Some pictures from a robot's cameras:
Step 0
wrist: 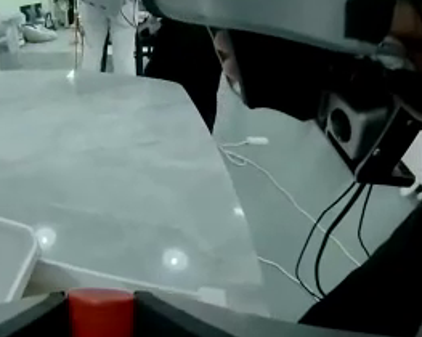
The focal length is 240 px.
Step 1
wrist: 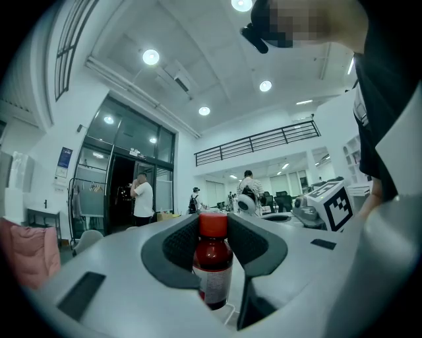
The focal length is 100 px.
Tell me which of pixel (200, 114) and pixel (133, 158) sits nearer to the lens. pixel (133, 158)
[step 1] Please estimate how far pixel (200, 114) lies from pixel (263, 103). 381.2cm
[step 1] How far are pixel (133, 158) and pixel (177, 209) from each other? 272.5cm
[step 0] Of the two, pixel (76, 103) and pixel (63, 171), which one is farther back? pixel (76, 103)
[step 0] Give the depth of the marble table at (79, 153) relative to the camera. 34.8cm
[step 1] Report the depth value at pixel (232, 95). 462.2cm
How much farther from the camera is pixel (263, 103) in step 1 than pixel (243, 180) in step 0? 283.5cm
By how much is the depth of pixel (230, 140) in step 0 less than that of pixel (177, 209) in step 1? 171.7cm
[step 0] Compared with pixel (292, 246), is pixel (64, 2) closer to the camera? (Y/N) N
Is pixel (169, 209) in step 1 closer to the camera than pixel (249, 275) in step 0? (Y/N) N
